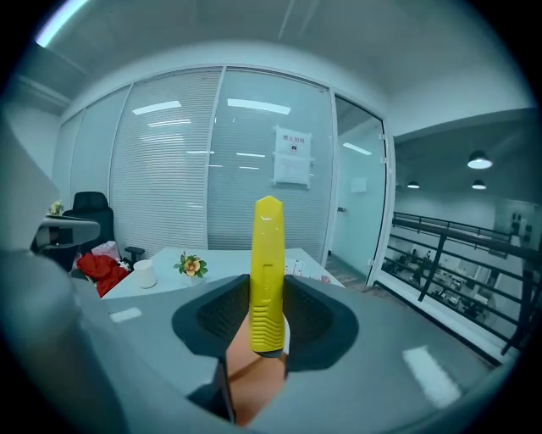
<question>Between pixel 297,262 and pixel 153,266, how far is it, in inches? No need to be exact. Don't use digits.</question>
<answer>twenty-eight inches</answer>
<question>I'm trying to tell which is farther from the camera, pixel 380,196 or pixel 153,266.</question>
<answer>pixel 380,196</answer>
<question>What is the depth value of pixel 269,121, in inches? No need to be exact. Don't use digits.</question>
<answer>thirty-six inches</answer>
<question>Is the gap between the camera and pixel 288,197 smaller than 17 inches?</question>
<answer>no</answer>
<question>Of pixel 297,262 and pixel 256,198, is the latter farther from the camera?</question>
<answer>yes</answer>
